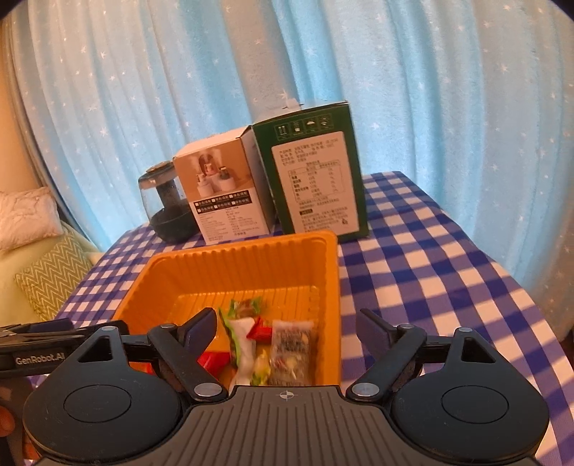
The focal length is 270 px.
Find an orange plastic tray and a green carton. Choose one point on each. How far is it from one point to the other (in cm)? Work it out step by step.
Orange plastic tray: pixel (293, 271), depth ≈ 33.4 cm
Green carton: pixel (307, 148), depth ≈ 32.5 cm
Difference across the image ≈ 15.7 cm
Depth difference = 33.4 - 32.5 = 0.9 cm
Straight-line distance = √(difference across the image² + depth difference²) = √(15.7² + 0.9²) = 15.7 cm
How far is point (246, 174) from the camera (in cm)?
42.6
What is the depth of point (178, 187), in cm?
52.7
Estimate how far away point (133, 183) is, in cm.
89.4
